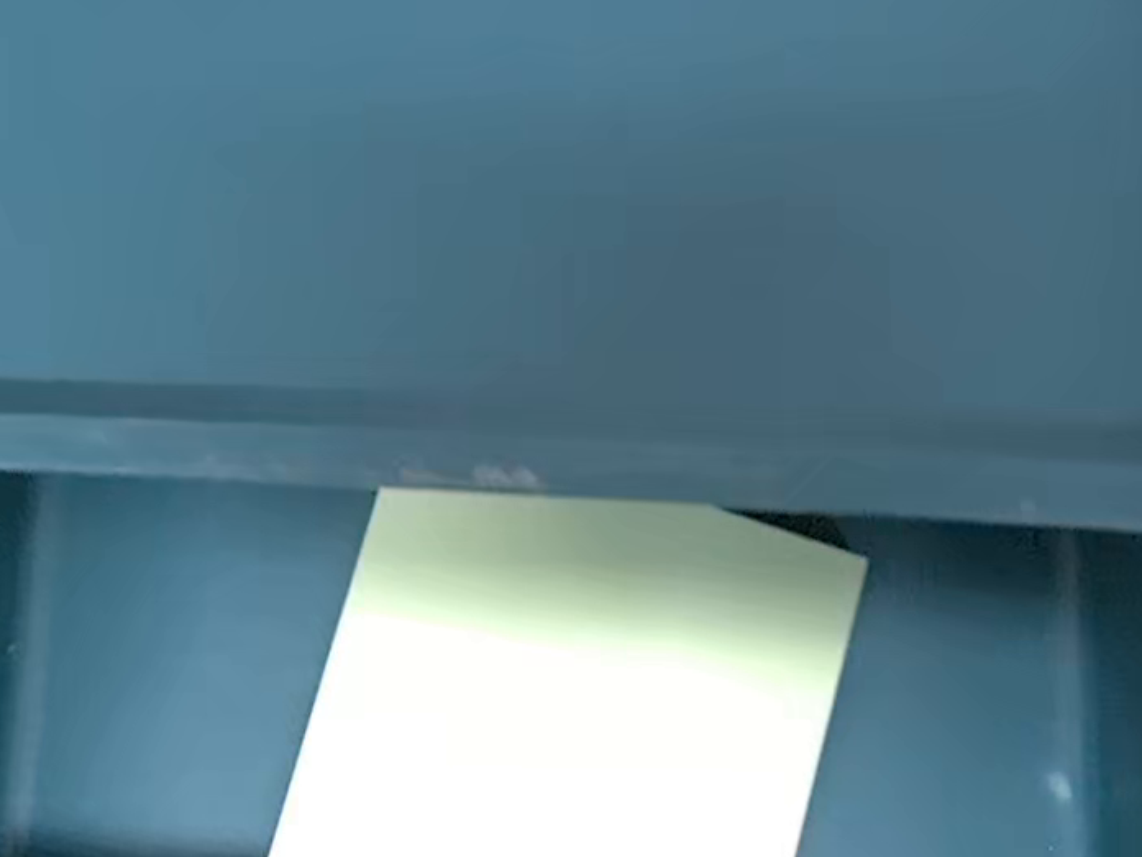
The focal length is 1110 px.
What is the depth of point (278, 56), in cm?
13.9
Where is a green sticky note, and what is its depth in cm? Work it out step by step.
Location: (581, 670)
Opposite edges: (322, 682), (799, 827)
Apparent size = sqrt((799 - 322)^2 + (827 - 682)^2) = 499 px
Physical size ≈ 7.2 cm
Depth = focal length * physical size / apparent size = 1110 * 7.2 / 499 = 16.0 cm
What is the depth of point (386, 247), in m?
0.131
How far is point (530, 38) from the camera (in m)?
0.135
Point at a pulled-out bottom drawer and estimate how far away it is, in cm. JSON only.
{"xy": [56, 649], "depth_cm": 19.6}
